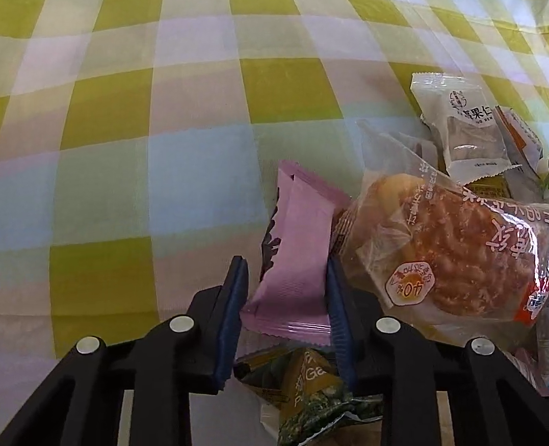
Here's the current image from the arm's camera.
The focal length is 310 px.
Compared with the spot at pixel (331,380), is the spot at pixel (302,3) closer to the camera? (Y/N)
N.
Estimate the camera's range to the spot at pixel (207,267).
5.5 in.
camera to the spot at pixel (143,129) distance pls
6.3 in.
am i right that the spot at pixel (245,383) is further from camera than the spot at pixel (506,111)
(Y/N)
N.
